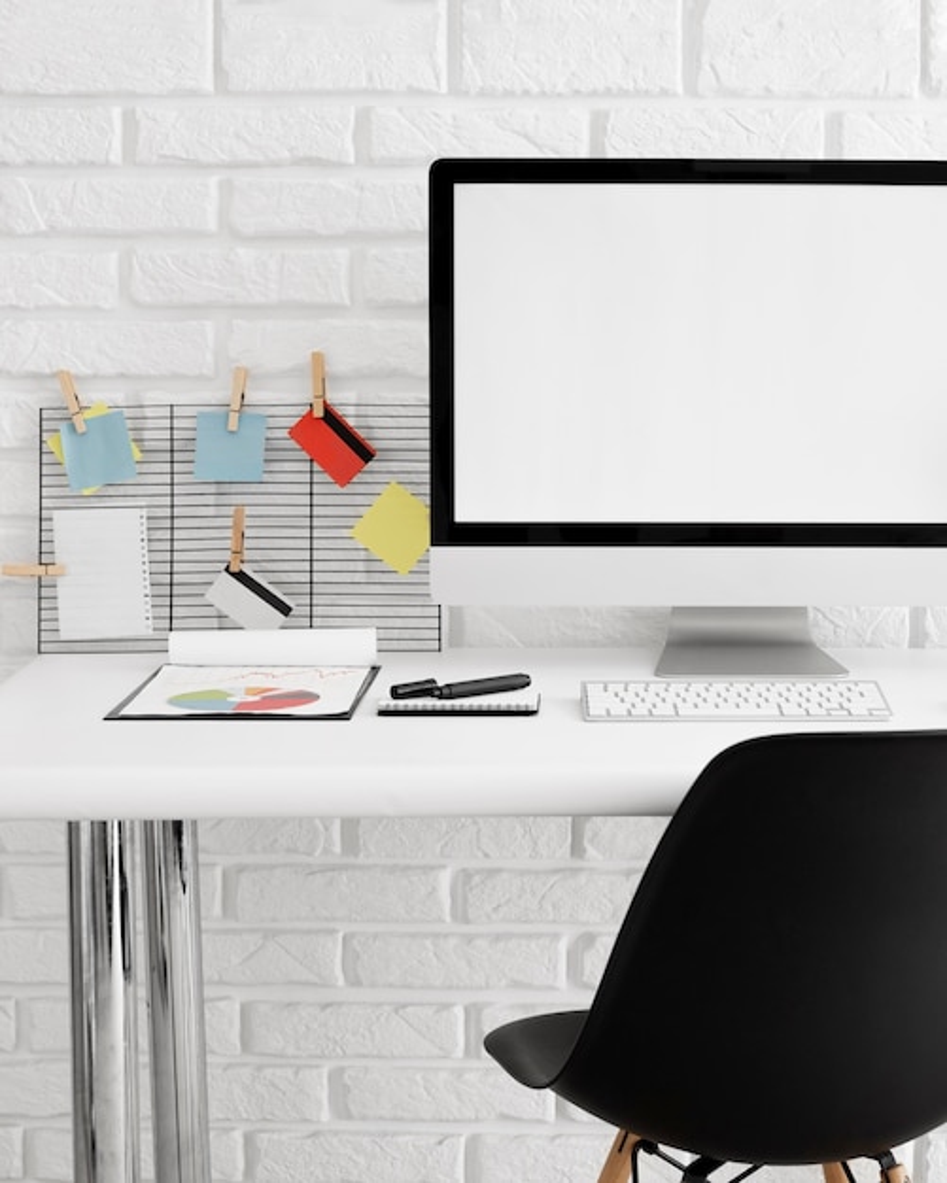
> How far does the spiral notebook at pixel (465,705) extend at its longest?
0.15m
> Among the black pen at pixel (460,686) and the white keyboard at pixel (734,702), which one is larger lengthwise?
the white keyboard
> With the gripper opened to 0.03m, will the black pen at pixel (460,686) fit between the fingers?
yes
